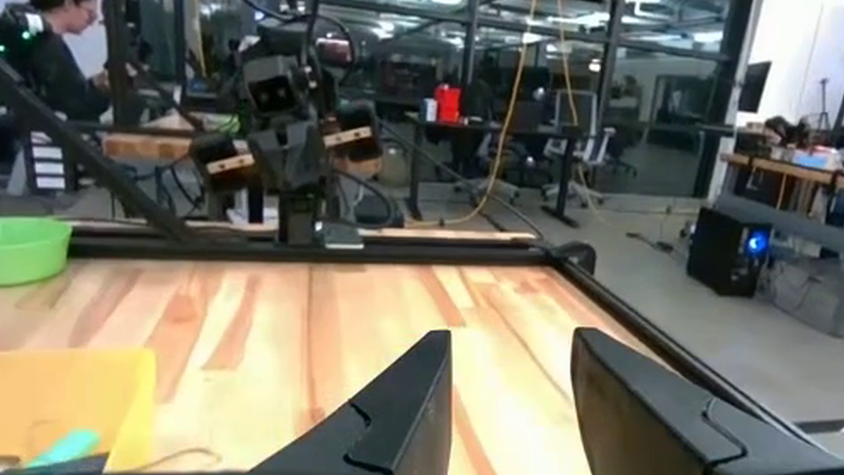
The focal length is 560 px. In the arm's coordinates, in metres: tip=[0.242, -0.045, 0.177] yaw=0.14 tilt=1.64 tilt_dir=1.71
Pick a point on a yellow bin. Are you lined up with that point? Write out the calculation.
Yellow bin: pixel (11, 397)
Going straight down, the gripper lands: below the picture
Offset right in the picture ≈ -0.275 m
Offset up in the picture ≈ 0.191 m
Picture right, in the arm's axes = (cos(yaw), sin(yaw)) = (cos(0.14), sin(0.14)) = (0.990, 0.140)
Picture up, in the arm's axes = (-sin(yaw), cos(yaw)) = (-0.140, 0.990)
Move = offset right × picture right + offset up × picture up = -0.275 × (0.990, 0.140) + 0.191 × (-0.140, 0.990) = (-0.299, 0.151) m
Target = tip + move = (0.242, -0.045) + (-0.299, 0.151) = (-0.057, 0.106) m
Length of the move = √((-0.299)² + 0.151²) = 0.335 m
Lined up (within 0.02 m)? 0.335 ≥ 0.02, so no
